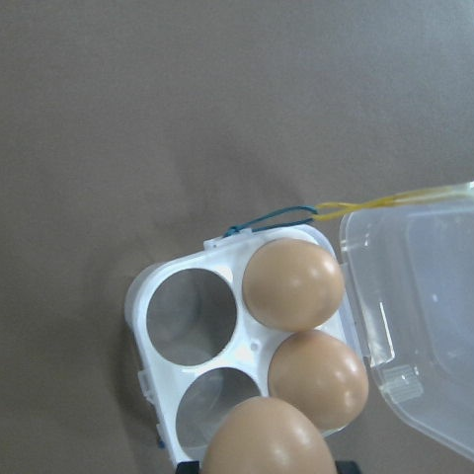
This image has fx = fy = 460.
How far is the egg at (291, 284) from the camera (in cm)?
20.7
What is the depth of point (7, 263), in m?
0.207
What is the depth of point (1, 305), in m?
0.205
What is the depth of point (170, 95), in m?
0.239
